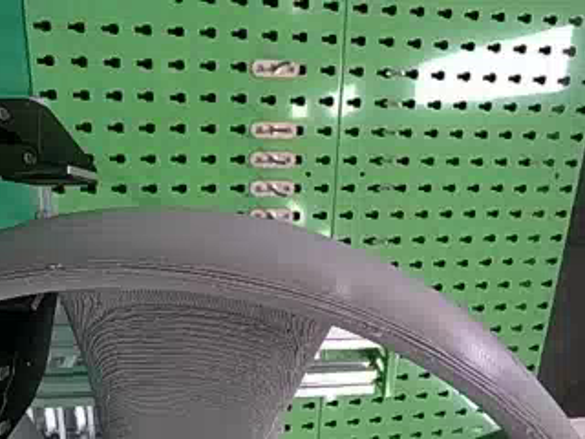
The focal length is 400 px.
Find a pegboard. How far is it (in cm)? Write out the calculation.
Position in the image: (437, 101)
Edge pixels: (99, 185), (576, 185)
Apparent size = 576 - 99 = 477 px
Physical size ~ 89.8 cm
Depth = focal length * physical size / apparent size = 400 * 89.8 / 477 = 75.3 cm
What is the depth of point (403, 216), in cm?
73.5
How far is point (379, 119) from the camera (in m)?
0.69
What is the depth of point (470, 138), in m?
0.72
